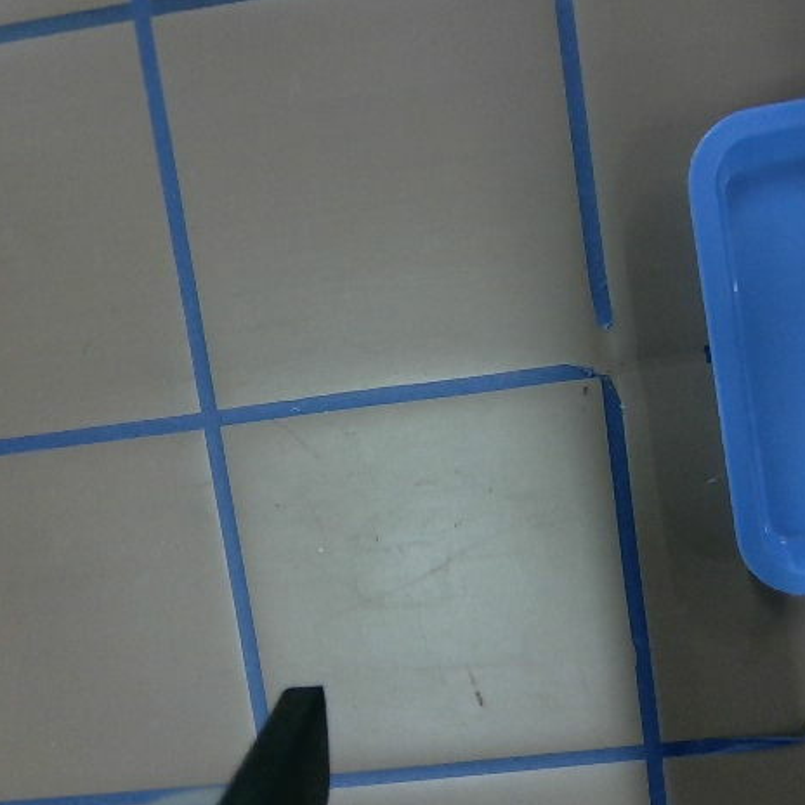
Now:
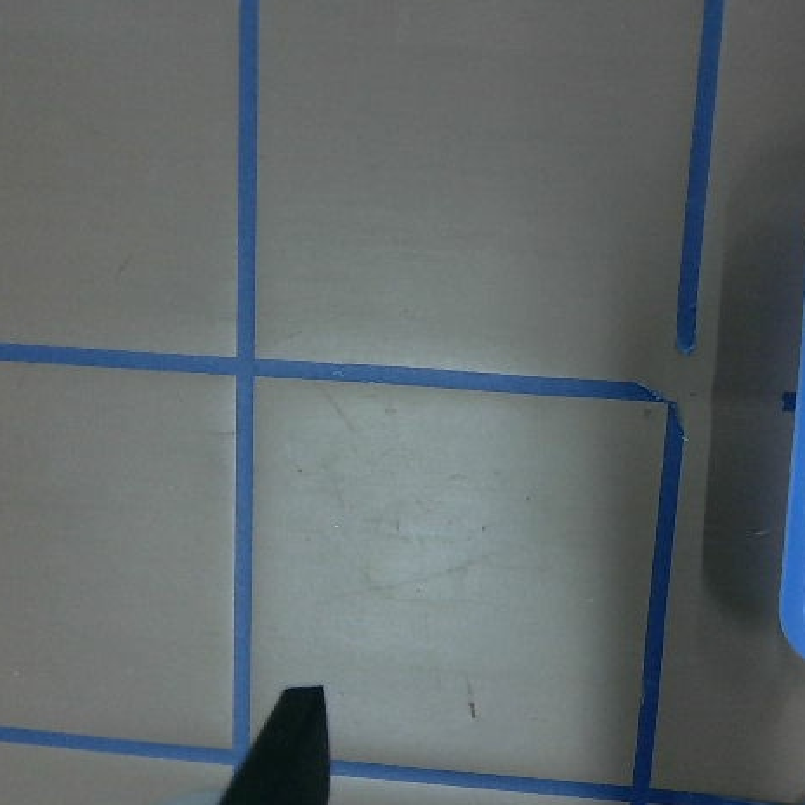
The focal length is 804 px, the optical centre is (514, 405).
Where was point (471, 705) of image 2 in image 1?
[477, 695]
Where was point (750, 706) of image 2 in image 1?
[736, 646]
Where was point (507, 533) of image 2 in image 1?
[478, 526]
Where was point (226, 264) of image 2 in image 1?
[176, 329]
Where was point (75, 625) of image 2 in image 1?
[99, 690]
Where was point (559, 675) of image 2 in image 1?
[553, 650]
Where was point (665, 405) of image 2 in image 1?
[597, 379]
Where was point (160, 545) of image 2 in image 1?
[163, 599]
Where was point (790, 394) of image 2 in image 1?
[706, 347]
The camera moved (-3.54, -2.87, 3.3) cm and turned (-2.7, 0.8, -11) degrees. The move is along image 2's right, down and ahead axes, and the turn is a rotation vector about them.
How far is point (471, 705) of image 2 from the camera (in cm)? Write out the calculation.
In image 1: (477, 695)
Lens distortion: small
With the camera's turn undone = (477, 695) rotated by (2.7, -0.8, 11) degrees = (416, 640)
Disparity in y = 640 − 705 = -65 px
Pixels from centre = 640 − 405 = 235 px
Depth = (focal length × move down − pixels from centre × move ahead) ÷ disparity = (804 × (-2.87) − 235 × 3.3) ÷ (-65) = (-2307.48 − 775.5) ÷ (-65) = -3082.98 ÷ (-65) = 47.4 cm
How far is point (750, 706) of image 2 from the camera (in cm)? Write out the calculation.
In image 1: (736, 646)
Lens distortion: small
With the camera's turn undone = (736, 646) rotated by (2.7, -0.8, 11) degrees = (676, 641)
Disparity in x = 676 − 750 = -74 px
Pixels from centre = 676 − 514 = 162 px
Depth = (focal length × move right − pixels from centre × move ahead) ÷ disparity = (804 × (-3.54) − 162 × 3.3) ÷ (-74) = (-2846.16 − 534.6) ÷ (-74) = -3380.76 ÷ (-74) = 45.7 cm
